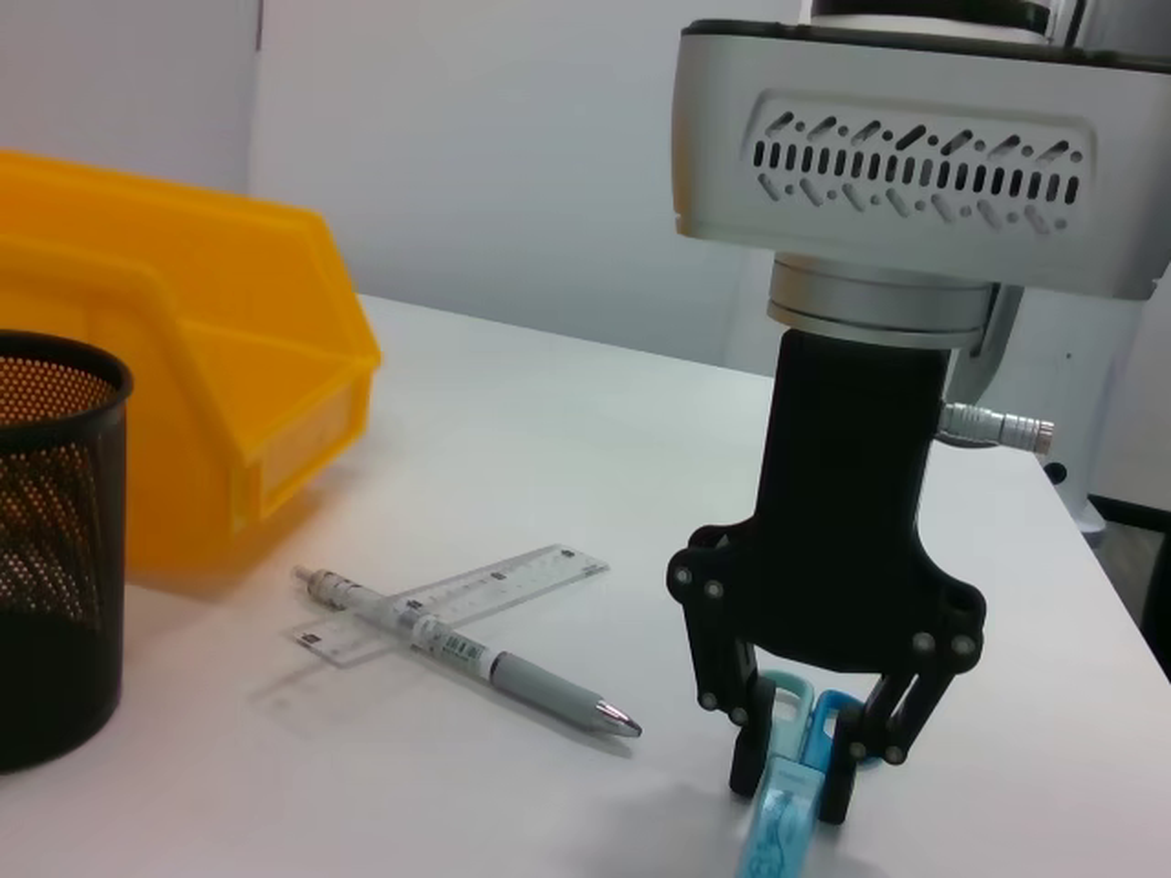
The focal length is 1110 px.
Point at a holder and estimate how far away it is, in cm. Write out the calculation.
Pixel: (55, 549)
Opposite edges: (66, 339), (66, 752)
Span in pixels = 752 - 339 = 413 px
Physical span ≈ 12.2 cm
Distance from the camera = focal length * physical span / span in pixels = 1110 * 12.2 / 413 = 32.8 cm
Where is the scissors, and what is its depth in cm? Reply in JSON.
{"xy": [784, 824], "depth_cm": 33.2}
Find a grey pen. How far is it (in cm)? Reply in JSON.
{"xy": [467, 652], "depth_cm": 38.9}
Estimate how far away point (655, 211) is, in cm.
88.9
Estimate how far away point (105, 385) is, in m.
0.335
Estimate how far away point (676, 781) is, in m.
0.355
